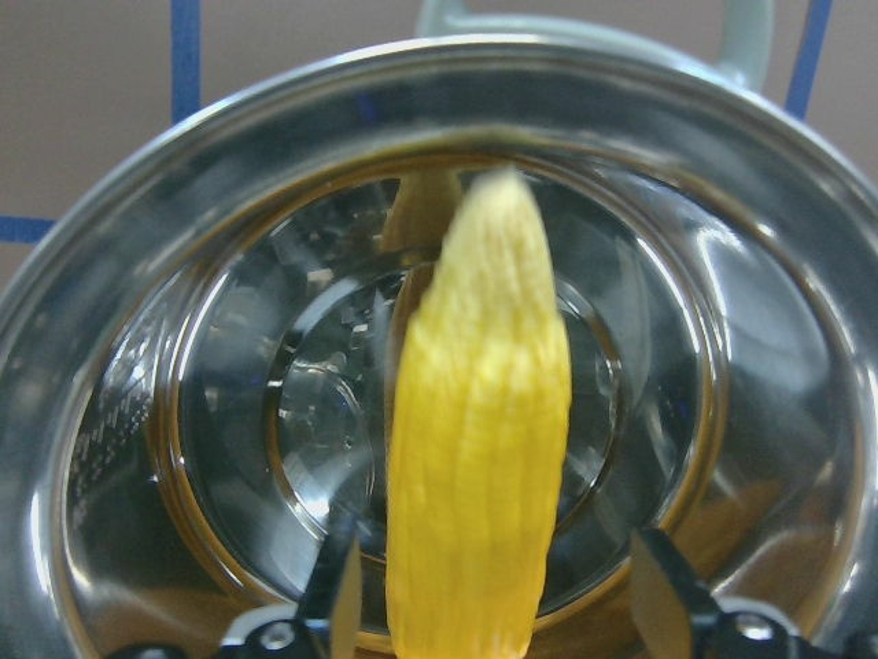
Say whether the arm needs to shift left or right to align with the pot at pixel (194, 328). left
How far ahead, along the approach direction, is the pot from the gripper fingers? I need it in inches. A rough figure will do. around 2 inches
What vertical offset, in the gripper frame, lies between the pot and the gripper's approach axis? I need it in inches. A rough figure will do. up by 2 inches
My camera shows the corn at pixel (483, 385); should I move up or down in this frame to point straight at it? up
